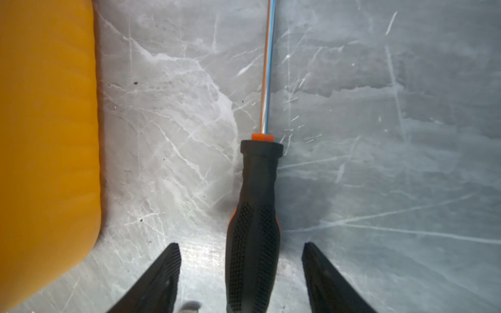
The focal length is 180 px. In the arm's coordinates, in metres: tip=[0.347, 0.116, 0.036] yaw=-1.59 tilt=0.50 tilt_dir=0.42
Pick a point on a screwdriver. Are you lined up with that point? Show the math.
Screwdriver: at (253, 237)
Going straight down, the gripper lands at: (243, 252)
Offset right in the picture ≈ 0.005 m
Offset up in the picture ≈ 0.008 m
Picture right, in the arm's axes = (cos(yaw), sin(yaw)) = (cos(-1.59), sin(-1.59)) = (-0.019, -1.000)
Picture up, in the arm's axes = (-sin(yaw), cos(yaw)) = (1.000, -0.019)
Move = offset right × picture right + offset up × picture up = 0.005 × (-0.019, -1.000) + 0.008 × (1.000, -0.019) = (0.008, -0.005) m
Goal = tip + move = (0.347, 0.116) + (0.008, -0.005) = (0.355, 0.111) m
Length of the move = √(0.008² + (-0.005)²) = 0.009 m
Lined up (within 0.02 m)? 0.009 < 0.02, so yes
